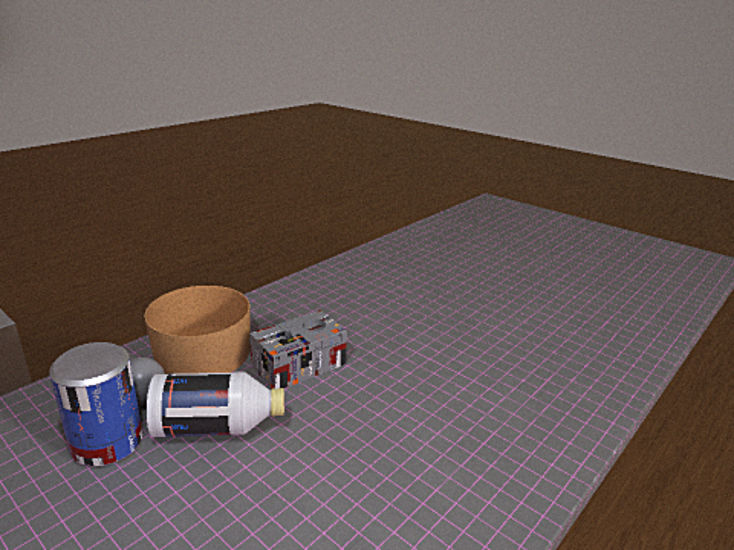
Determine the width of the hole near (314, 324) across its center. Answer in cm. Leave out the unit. 3.1
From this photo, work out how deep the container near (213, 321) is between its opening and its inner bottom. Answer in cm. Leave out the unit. 6.5
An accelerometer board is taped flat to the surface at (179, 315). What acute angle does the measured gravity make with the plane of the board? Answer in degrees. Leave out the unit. 4
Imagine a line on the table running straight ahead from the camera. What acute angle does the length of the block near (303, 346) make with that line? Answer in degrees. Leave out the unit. 52
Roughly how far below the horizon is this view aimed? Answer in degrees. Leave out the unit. 26
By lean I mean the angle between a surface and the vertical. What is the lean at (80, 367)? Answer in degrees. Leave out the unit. 90
